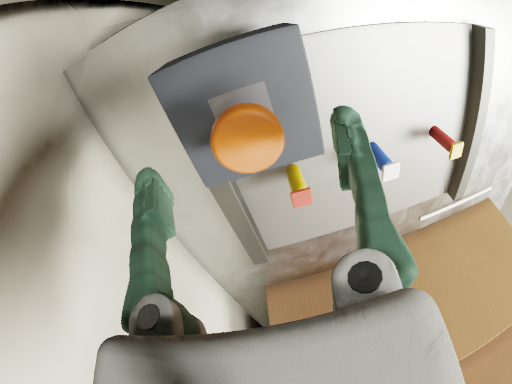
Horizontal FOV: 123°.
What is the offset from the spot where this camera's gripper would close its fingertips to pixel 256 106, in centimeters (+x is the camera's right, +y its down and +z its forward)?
(0.7, -3.1, 0.5)

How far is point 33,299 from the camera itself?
12.2cm

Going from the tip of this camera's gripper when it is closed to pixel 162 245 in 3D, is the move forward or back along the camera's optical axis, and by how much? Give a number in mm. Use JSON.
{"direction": "back", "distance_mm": 29}

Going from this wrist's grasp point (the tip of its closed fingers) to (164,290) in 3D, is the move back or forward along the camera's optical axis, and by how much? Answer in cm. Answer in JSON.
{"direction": "back", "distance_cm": 5.2}

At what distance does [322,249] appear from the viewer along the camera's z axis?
47.8 cm

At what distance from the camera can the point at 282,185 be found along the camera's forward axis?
34.4 cm

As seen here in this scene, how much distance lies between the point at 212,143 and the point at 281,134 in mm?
44

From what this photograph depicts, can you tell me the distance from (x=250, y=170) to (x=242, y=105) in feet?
0.146

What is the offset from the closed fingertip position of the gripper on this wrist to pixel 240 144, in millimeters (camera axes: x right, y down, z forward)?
(-3, -9, 14)

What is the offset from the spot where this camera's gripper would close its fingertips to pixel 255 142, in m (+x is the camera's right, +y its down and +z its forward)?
(0.006, -0.010, 0.014)

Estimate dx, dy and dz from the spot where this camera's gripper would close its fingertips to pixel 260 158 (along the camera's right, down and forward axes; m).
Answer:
(0.010, -0.001, 0.022)

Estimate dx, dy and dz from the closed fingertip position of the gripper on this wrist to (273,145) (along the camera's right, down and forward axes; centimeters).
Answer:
(1.8, -0.9, 1.6)

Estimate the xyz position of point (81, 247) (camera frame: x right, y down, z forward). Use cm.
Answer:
(-18.3, 5.8, 19.9)

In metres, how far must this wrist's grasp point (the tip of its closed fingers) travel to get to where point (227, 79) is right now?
0.072

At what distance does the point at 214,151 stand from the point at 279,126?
4.4 centimetres

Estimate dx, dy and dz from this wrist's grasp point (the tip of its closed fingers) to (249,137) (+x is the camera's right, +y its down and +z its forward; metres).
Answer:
(0.003, -0.013, 0.011)

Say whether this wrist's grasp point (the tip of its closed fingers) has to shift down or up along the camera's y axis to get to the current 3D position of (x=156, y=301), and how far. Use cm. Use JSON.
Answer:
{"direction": "down", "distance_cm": 5.6}

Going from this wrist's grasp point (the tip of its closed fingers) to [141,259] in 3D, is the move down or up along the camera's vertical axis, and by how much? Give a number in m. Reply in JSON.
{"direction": "down", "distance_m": 0.048}

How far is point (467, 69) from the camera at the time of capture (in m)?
0.224

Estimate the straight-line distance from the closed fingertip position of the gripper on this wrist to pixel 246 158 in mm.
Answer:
21
